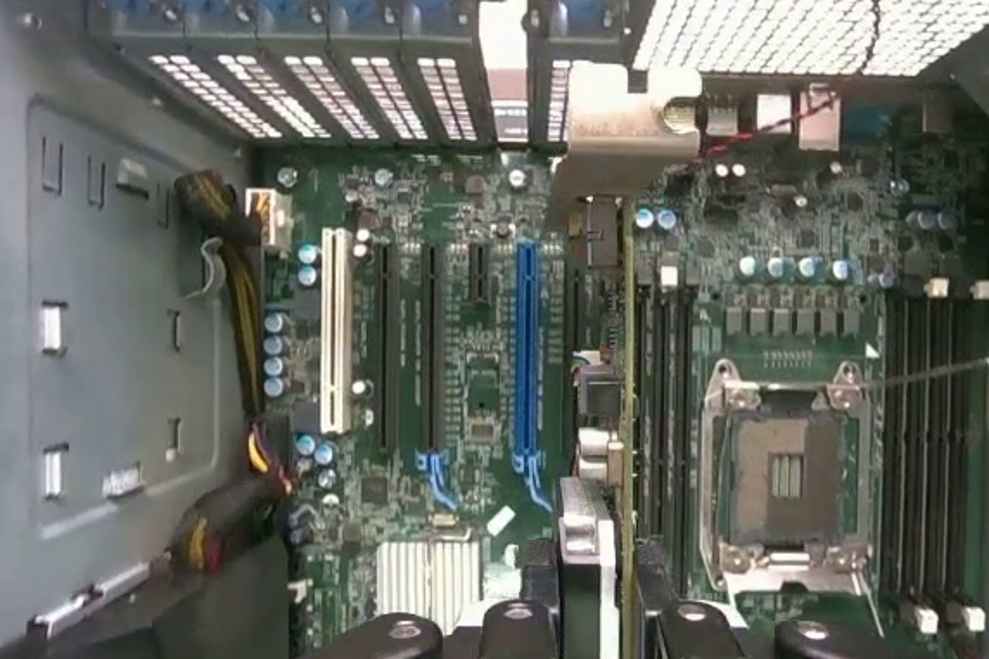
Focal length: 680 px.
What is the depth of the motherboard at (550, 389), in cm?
30.3
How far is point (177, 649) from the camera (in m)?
0.195
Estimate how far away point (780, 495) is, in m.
0.301
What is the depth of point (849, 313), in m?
0.295
